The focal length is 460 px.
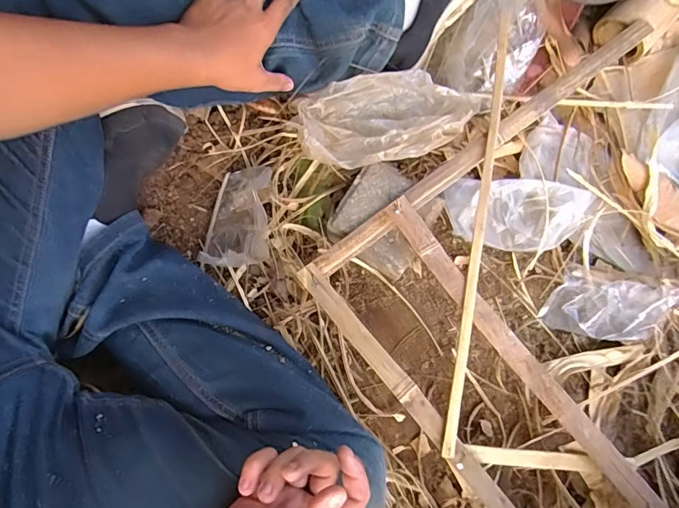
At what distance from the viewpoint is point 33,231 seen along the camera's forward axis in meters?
0.415

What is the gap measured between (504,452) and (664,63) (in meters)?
0.567

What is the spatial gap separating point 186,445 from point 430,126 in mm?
389

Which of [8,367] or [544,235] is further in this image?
[544,235]

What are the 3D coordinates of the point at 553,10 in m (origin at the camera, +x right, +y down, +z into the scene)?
(0.279, -0.317, 0.595)

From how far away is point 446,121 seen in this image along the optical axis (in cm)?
49.8

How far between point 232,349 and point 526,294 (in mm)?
341

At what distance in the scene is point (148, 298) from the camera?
0.475 m

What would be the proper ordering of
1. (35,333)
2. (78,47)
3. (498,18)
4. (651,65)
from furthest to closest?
(651,65) > (498,18) > (35,333) > (78,47)

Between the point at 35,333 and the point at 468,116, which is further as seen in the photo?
the point at 468,116

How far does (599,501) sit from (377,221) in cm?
37.3

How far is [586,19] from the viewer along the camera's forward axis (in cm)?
64.5

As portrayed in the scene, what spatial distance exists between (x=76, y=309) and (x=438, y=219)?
411 millimetres

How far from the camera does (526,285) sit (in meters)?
0.546

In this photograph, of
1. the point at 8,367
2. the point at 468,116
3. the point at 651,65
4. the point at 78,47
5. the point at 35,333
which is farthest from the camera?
the point at 651,65

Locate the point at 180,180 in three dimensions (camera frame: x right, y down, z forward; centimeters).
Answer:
(-20.3, -9.5, 58.7)

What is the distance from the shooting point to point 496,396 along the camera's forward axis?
504 mm

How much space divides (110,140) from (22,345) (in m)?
0.219

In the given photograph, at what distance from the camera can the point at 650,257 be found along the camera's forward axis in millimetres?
549

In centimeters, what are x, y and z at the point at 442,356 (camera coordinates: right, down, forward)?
(11.6, 11.5, 51.5)

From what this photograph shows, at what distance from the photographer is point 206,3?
45.1cm

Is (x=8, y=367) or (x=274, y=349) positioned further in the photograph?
(x=274, y=349)

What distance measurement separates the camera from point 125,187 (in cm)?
52.6
